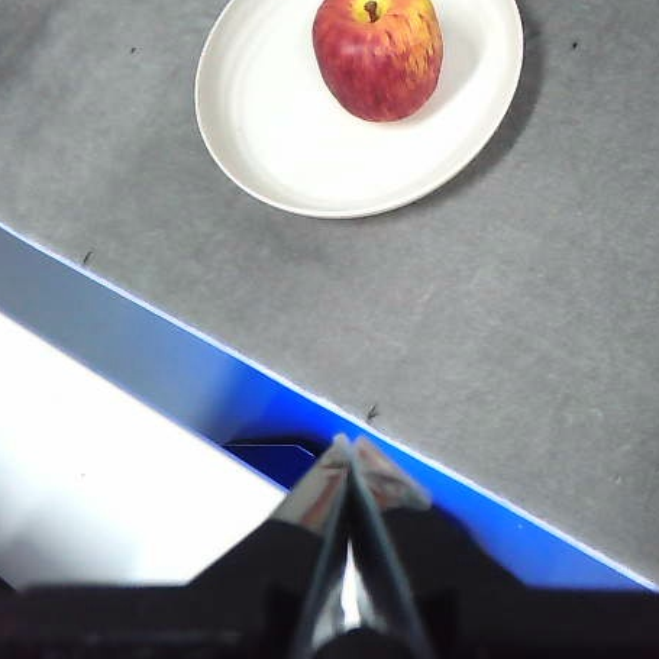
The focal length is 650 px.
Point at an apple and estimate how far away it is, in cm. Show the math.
Location: (377, 38)
Edges: (316, 54), (442, 54)
Span in pixels = 442 - 316 = 126 px
True span ≈ 6.9 cm
Depth = focal length * true span / span in pixels = 650 * 6.9 / 126 = 35.6 cm
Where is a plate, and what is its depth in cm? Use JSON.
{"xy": [277, 132], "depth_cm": 41.5}
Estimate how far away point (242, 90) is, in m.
0.43
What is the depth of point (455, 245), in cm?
37.0
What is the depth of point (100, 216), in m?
0.43
